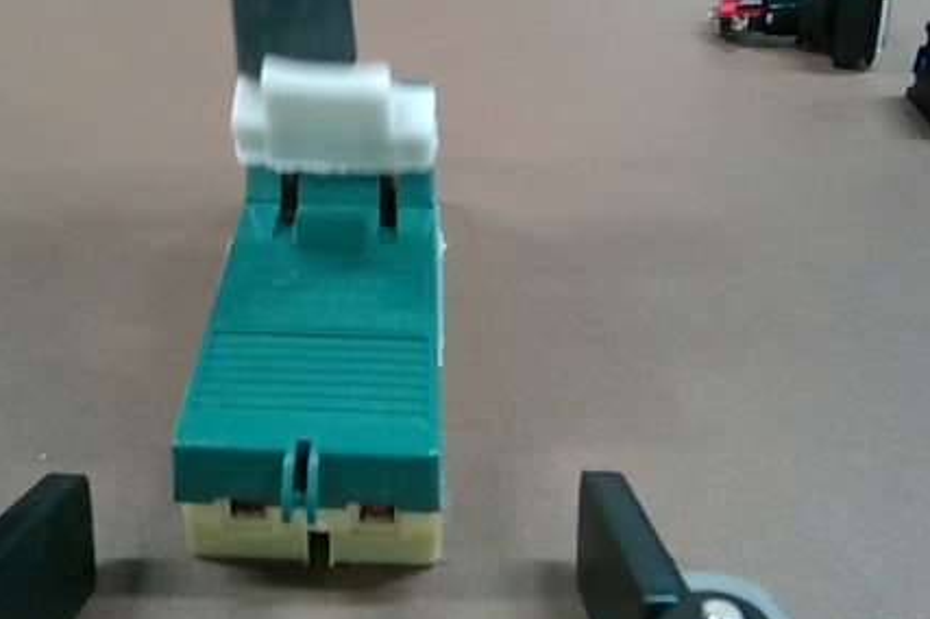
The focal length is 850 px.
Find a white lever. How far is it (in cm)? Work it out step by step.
Position in the image: (332, 114)
Opposite edges: (231, 112), (436, 124)
Apparent size = √((436 - 231)² + (124 - 112)²) = 205 px
True size ≈ 4.2 cm
Depth = focal length × true size / apparent size = 850 × 4.2 / 205 = 17.4 cm
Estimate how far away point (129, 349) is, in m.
0.194
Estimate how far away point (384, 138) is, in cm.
17.1
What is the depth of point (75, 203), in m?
0.246
